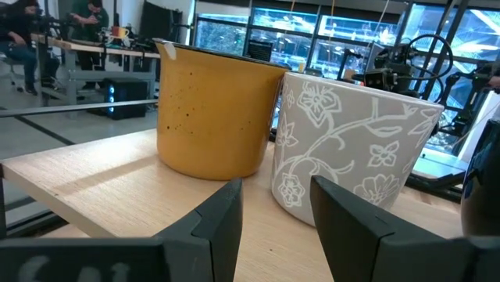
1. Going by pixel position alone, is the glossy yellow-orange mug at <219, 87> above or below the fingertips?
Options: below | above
above
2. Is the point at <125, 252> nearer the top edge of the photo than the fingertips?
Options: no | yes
no
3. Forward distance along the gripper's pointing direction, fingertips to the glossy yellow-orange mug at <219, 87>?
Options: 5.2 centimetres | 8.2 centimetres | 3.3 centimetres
8.2 centimetres
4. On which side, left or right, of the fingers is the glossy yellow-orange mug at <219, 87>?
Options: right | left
left
